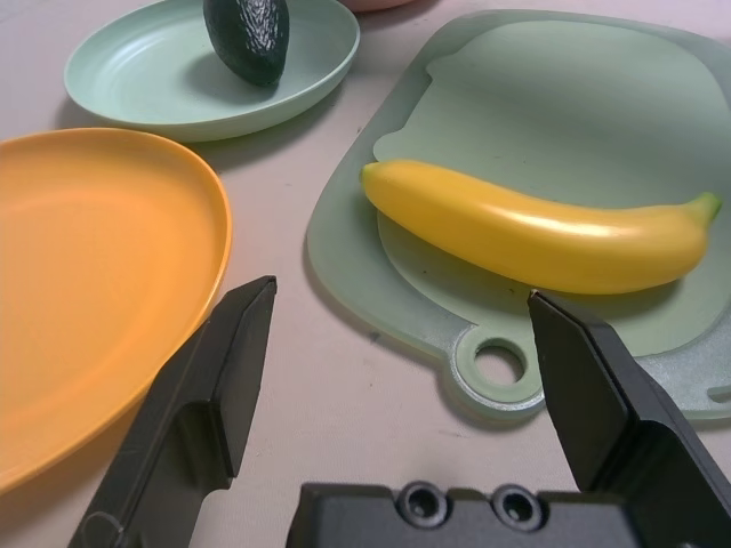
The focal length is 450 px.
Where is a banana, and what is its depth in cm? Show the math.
Location: (536, 223)
Edges: (384, 215), (705, 250)
Apparent size = sqrt((705 - 384)**2 + (250 - 215)**2) = 323 px
Actual size ~ 12.9 cm
Distance from the camera = focal length * actual size / apparent size = 450 * 12.9 / 323 = 18.0 cm
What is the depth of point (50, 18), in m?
0.404
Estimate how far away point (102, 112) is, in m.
0.279
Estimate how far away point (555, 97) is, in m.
0.287
